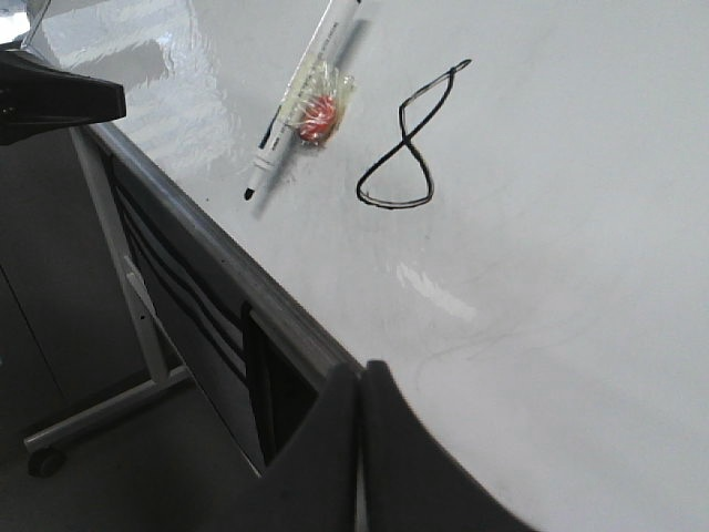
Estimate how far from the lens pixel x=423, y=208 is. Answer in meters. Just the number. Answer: 0.265
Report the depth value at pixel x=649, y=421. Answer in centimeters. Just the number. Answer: 18.5
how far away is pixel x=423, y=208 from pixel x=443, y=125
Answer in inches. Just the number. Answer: 1.7
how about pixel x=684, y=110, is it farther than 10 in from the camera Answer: No
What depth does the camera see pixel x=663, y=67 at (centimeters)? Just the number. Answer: 21.4
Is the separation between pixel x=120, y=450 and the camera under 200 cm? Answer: Yes
